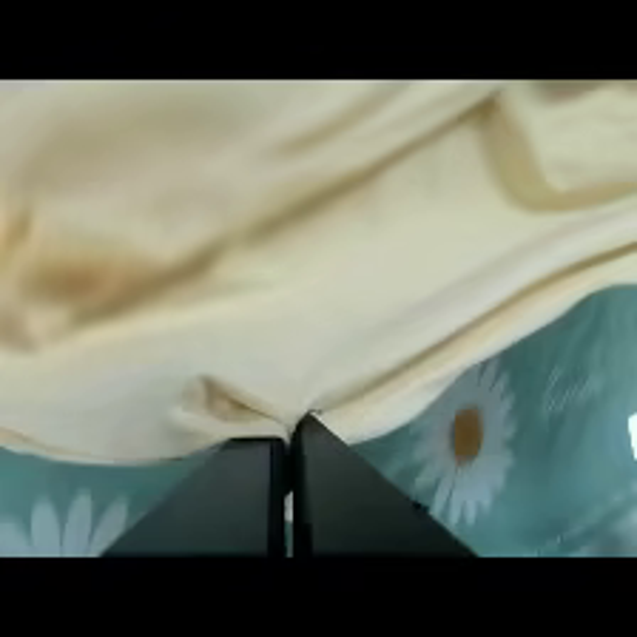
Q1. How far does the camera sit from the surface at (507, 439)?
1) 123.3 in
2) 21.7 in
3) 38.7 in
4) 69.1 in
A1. 2

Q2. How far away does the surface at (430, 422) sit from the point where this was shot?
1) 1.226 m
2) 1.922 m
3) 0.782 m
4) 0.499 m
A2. 4

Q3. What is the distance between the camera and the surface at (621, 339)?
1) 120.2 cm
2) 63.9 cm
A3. 2

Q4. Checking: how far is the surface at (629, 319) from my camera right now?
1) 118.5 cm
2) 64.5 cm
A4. 2

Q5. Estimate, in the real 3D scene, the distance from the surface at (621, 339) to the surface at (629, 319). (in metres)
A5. 0.022 m

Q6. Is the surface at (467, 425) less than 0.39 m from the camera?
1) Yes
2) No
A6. 2

